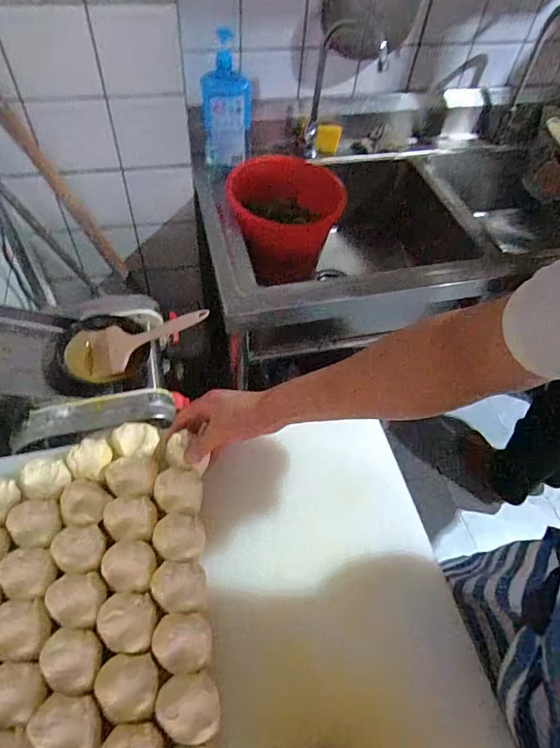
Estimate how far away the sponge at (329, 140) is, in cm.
116.9
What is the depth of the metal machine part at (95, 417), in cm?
66.5
